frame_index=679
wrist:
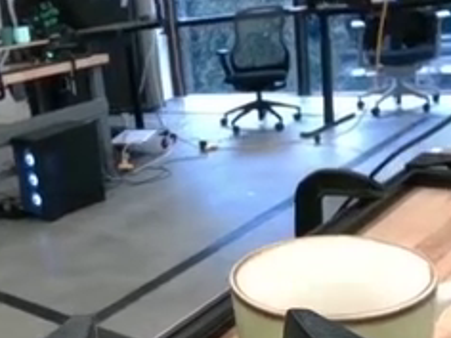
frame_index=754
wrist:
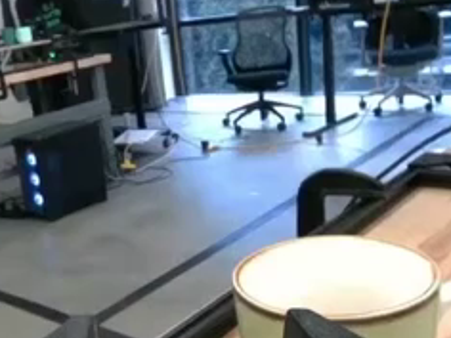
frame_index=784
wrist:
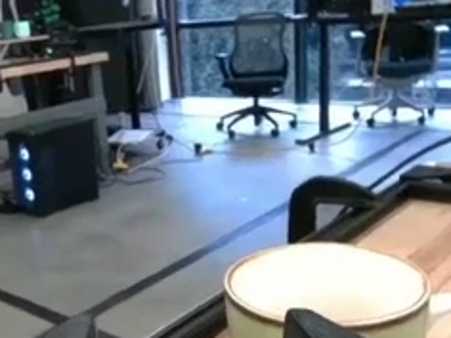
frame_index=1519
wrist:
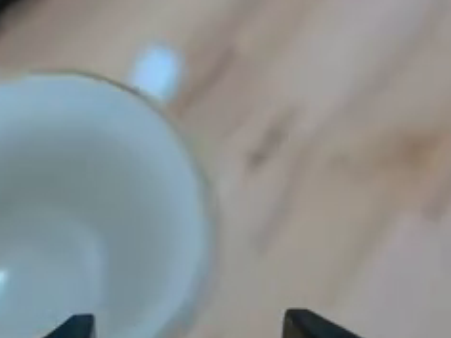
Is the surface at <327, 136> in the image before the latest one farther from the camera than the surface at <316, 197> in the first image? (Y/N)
Y
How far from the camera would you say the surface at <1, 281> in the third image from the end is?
9 feet
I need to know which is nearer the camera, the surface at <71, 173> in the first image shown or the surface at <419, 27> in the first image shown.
the surface at <71, 173> in the first image shown
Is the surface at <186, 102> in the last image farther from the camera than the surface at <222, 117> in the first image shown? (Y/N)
N
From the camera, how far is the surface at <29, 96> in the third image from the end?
11 feet
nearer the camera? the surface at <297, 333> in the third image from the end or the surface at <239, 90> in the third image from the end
the surface at <297, 333> in the third image from the end
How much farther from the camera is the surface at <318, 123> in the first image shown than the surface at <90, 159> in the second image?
5 feet
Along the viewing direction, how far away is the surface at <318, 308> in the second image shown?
1 foot
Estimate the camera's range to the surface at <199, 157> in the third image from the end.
14 feet
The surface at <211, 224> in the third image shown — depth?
10 feet
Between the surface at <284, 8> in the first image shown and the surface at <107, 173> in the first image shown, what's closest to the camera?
the surface at <107, 173> in the first image shown
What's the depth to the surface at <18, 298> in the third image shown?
8 feet
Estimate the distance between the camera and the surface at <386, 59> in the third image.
15 feet
